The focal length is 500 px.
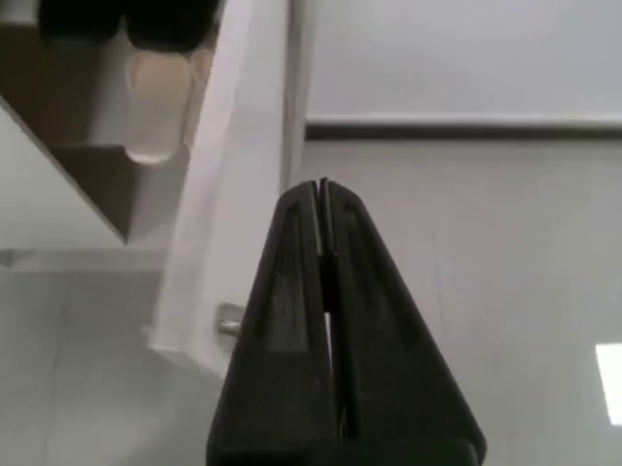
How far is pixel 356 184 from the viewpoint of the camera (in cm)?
109.7

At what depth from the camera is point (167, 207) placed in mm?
941

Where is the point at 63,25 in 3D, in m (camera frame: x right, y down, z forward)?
(-0.231, -0.194, 0.450)

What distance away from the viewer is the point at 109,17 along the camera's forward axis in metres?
0.453

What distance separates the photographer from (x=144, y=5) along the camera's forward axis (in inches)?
18.00

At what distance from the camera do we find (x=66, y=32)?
45.0 centimetres

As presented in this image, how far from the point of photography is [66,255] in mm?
1051

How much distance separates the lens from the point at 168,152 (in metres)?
0.708

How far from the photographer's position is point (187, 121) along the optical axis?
71.3cm

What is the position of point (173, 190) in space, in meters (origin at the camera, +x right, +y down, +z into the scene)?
(-0.267, -0.083, 0.951)
